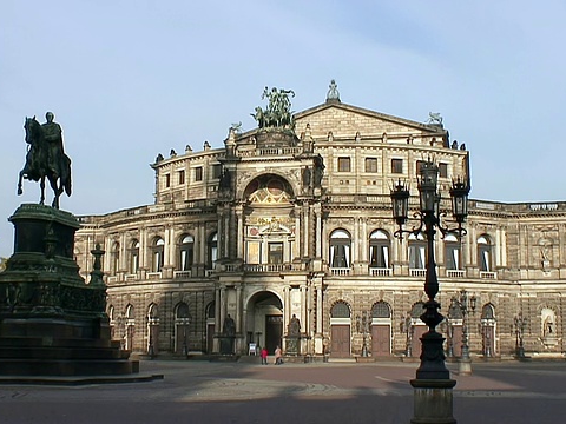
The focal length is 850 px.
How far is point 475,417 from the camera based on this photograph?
21448 millimetres

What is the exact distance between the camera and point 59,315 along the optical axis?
29815 mm

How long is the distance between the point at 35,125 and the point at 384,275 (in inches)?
1758

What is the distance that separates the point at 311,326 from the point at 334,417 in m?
48.1

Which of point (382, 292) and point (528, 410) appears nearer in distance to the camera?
point (528, 410)

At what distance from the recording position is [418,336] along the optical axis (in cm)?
7245

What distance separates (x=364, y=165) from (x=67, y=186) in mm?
48322

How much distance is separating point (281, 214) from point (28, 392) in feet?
160

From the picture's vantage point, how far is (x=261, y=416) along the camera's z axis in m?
20.8

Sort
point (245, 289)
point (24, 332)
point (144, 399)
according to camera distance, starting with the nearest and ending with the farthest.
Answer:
point (144, 399)
point (24, 332)
point (245, 289)

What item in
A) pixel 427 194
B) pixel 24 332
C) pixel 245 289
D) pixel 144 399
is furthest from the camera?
pixel 245 289

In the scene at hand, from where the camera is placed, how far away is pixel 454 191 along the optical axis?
21700 mm

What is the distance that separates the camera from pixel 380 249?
74027mm

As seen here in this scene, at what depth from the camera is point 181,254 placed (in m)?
79.1

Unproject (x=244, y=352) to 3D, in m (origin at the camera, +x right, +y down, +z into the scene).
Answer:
(-3.16, 11.63, 69.83)

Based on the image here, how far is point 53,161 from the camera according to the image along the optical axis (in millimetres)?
33570

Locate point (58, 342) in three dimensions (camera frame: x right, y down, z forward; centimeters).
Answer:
(-776, 450, 2927)

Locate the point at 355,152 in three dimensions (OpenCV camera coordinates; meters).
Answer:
(6.86, -5.63, 79.91)

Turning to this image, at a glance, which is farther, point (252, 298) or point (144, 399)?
point (252, 298)

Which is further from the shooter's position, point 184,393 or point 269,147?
point 269,147

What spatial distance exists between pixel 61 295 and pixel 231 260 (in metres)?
40.3

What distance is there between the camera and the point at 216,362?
6690 centimetres

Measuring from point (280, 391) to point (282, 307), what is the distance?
41.0 metres
